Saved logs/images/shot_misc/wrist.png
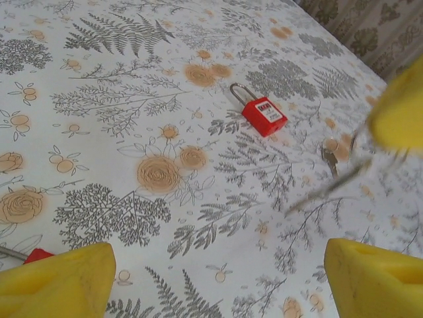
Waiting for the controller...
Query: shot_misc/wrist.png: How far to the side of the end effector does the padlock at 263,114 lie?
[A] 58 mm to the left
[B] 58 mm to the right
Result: B
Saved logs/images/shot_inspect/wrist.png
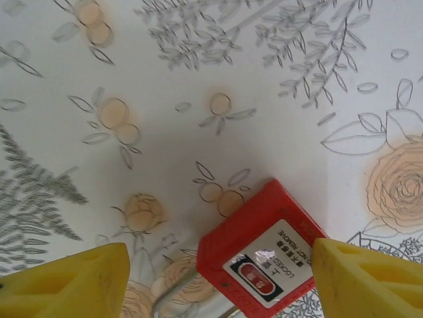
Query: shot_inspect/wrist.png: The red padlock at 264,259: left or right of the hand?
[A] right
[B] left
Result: A
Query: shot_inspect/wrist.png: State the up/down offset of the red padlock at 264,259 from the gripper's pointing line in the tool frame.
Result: 3 mm down
